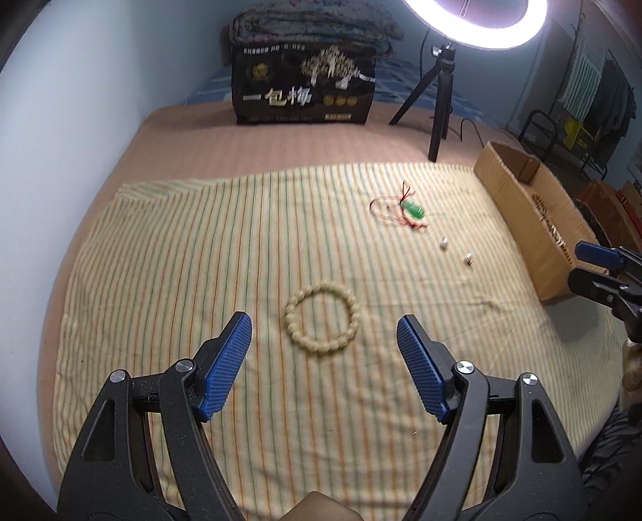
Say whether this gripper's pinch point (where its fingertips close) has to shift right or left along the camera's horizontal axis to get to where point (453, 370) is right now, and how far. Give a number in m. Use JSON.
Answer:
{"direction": "right", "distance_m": 0.045}

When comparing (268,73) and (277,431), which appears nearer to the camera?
(277,431)

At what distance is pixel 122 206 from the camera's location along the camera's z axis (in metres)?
0.237

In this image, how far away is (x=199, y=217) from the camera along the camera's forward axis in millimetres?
239

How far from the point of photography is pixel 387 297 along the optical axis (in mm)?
206

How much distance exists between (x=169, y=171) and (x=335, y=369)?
32.1cm

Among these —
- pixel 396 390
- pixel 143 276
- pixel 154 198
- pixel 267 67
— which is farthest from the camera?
pixel 267 67

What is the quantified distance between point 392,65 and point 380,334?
128.6cm

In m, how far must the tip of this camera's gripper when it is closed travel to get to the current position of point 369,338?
0.074

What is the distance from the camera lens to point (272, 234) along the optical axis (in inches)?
9.24

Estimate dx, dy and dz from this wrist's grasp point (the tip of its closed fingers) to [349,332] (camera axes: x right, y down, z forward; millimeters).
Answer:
(22, 27, 54)

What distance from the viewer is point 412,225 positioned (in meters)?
0.258

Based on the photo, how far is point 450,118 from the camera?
497 millimetres

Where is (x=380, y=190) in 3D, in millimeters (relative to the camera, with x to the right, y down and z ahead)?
(71, -75, 287)

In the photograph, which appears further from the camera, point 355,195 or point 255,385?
point 355,195

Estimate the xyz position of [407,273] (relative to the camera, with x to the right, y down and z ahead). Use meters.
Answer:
(0.080, 0.020, 0.221)

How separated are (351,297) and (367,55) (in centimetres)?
37.8

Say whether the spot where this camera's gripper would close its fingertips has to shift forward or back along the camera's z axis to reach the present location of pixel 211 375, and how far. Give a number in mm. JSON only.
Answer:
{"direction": "back", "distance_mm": 62}

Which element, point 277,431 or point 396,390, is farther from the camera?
point 396,390

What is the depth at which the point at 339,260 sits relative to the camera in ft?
0.735

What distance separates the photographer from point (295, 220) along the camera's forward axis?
0.248 meters

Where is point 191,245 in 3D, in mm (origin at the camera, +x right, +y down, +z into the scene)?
(-126, -7, 217)

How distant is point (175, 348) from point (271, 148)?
285 millimetres

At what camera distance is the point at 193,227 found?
23.0 cm

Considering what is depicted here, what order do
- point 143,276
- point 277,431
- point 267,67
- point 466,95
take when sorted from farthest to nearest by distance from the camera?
point 466,95, point 267,67, point 143,276, point 277,431

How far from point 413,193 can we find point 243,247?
0.687 ft

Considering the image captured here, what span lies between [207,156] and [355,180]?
0.691 ft
